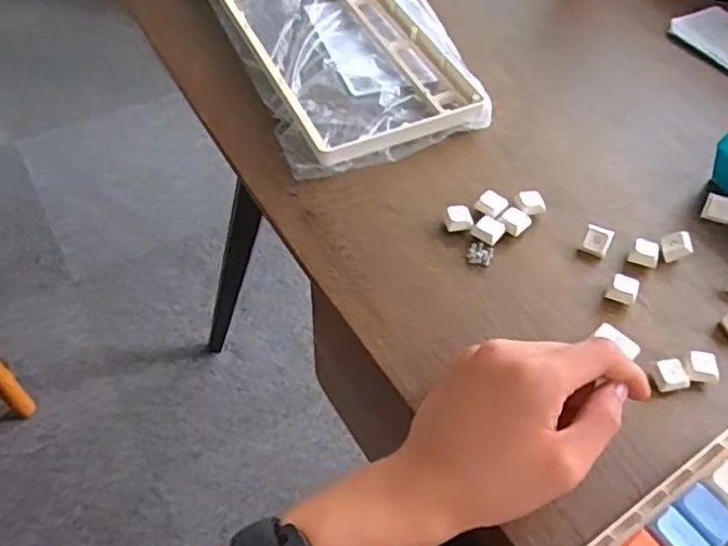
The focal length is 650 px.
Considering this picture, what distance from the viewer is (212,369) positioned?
1.218 m

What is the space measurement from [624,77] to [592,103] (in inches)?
2.02

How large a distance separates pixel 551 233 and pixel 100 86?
5.251 ft

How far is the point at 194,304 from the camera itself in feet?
4.338

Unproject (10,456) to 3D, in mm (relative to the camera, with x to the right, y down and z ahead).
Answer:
(-592, 309, 1083)

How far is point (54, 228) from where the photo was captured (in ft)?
4.747

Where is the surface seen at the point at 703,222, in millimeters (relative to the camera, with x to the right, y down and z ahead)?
(242, -35, 464)

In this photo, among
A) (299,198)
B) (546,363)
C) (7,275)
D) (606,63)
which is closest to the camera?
(546,363)

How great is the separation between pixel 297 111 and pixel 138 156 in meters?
1.227

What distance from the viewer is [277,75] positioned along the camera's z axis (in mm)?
541

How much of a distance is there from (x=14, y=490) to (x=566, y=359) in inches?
41.27

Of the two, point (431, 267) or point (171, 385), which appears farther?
point (171, 385)

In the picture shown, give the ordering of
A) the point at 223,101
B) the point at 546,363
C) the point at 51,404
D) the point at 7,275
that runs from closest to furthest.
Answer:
the point at 546,363 < the point at 223,101 < the point at 51,404 < the point at 7,275

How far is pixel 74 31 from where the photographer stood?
1.845 metres

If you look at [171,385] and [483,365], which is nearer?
[483,365]

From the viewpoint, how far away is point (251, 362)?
48.64 inches

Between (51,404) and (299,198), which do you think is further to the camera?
(51,404)

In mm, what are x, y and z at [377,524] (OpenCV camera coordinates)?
(6, 116, 293)

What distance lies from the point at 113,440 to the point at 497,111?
896 mm

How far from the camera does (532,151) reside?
19.96 inches

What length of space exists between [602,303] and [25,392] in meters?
1.046

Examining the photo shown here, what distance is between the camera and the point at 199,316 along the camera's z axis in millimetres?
1299

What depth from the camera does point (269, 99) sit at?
53.6cm
